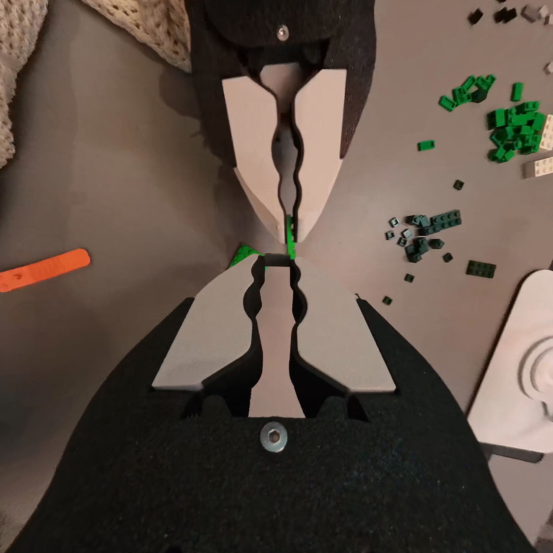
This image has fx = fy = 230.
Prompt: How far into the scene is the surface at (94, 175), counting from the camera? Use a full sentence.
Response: The surface at (94, 175) is at a depth of 199 mm.

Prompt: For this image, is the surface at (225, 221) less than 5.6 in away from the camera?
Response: No.

